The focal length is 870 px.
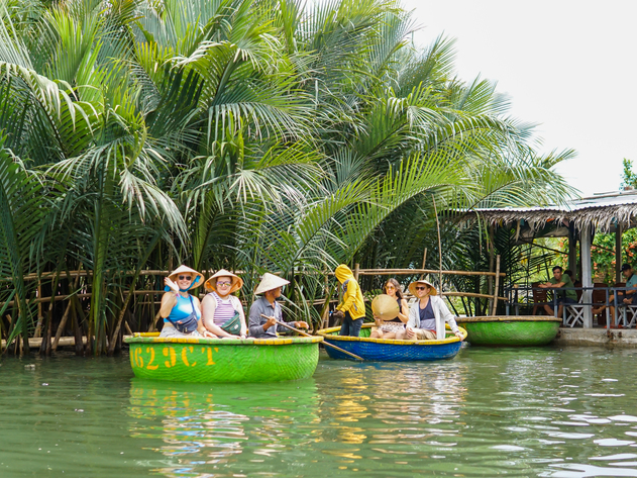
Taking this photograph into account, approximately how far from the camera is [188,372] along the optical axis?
915 cm

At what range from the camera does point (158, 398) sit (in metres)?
8.02

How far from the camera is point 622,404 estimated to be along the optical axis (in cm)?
756

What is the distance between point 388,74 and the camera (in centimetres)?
1639

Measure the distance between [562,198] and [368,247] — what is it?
142 inches

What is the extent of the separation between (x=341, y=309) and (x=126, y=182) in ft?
12.1

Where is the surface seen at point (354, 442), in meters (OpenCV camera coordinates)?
(0.24, 1.35, 5.78)

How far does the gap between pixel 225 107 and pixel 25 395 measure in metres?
5.11

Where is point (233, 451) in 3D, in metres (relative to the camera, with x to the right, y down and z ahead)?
(-0.53, 1.33, 5.47)

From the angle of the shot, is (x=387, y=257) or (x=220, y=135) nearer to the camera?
(x=220, y=135)

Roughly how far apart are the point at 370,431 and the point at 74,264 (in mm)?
7960

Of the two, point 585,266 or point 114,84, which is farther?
point 585,266

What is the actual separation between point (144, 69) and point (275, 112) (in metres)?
1.90

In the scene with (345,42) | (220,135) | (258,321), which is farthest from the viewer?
(345,42)

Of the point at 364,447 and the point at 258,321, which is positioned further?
the point at 258,321

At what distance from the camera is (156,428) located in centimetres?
631

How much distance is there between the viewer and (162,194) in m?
10.6

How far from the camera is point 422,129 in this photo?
15.0 meters

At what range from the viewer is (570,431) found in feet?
20.4

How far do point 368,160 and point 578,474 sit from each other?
10599 millimetres

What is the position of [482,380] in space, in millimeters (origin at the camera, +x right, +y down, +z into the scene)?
(1824, 1576, 9615)

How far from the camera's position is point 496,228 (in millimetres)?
17682

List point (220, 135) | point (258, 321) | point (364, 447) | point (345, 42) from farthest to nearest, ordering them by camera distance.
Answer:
point (345, 42) > point (220, 135) > point (258, 321) > point (364, 447)
